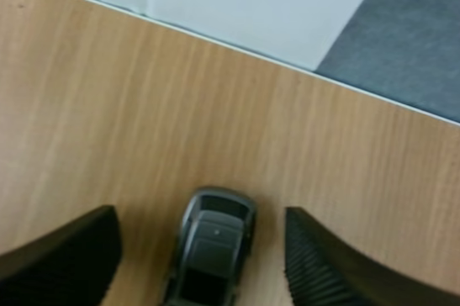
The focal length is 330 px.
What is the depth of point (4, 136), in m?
0.121
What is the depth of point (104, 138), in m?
0.126
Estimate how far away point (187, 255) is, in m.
0.106
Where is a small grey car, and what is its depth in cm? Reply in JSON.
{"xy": [207, 259], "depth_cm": 10.6}
